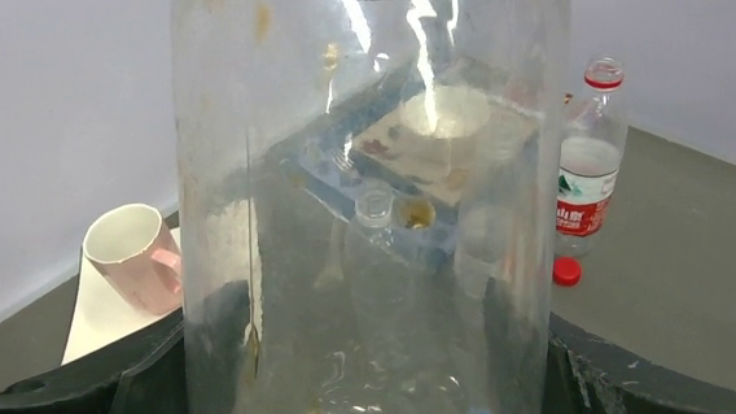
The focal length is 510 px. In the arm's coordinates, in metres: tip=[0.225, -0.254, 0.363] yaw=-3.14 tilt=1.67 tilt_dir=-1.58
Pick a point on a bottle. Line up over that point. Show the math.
Bottle: at (596, 131)
Spot straight below the gripper: (363, 291)
Error right in the image ~ 0.188 m
Error up in the image ~ 0.298 m
Image right, in the arm's axes = (cos(yaw), sin(yaw)) = (cos(-3.14), sin(-3.14)) = (-1.000, -0.002)
Image up, in the arm's axes = (-sin(yaw), cos(yaw)) = (0.002, -1.000)
Move = error right * image right + error up * image up = 0.188 * (-1.000, -0.002) + 0.298 * (0.002, -1.000) = (-0.187, -0.298) m
Target = tip + move = (0.225, -0.254) + (-0.187, -0.298) = (0.038, -0.552) m
Distance to move = sqrt((-0.187)**2 + (-0.298)**2) = 0.352 m
Lined up before moving (within 0.02 m)? 0.352 >= 0.02, so no
